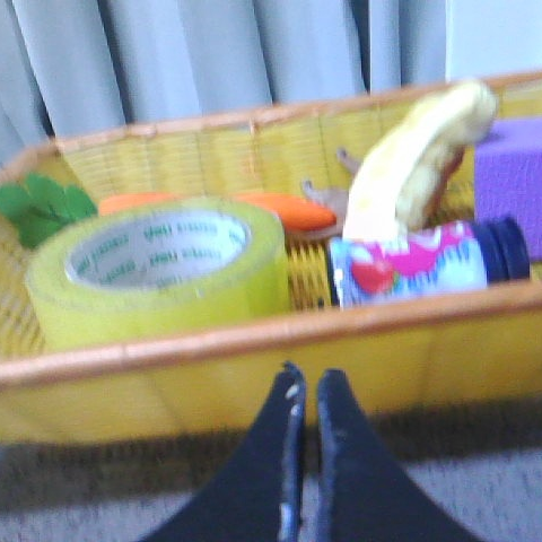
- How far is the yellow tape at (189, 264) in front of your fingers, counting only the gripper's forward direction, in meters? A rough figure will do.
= 0.18
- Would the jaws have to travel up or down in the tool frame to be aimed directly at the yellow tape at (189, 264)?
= down
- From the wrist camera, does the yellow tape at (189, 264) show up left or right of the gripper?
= left
